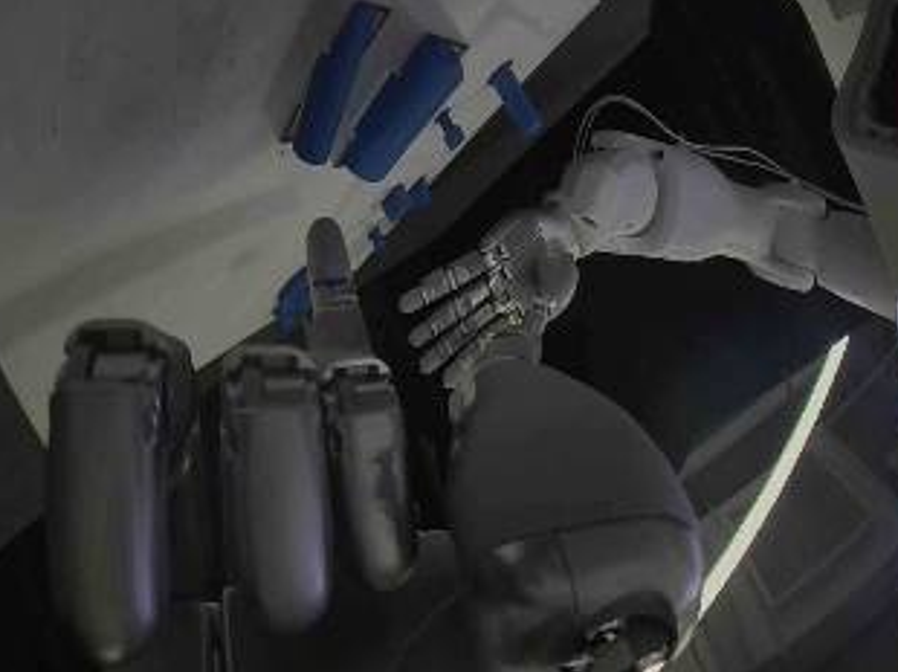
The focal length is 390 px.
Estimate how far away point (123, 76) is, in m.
0.079
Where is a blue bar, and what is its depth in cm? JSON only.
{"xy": [328, 94], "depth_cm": 12.3}
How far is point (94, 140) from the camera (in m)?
0.085
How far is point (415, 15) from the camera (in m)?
0.128
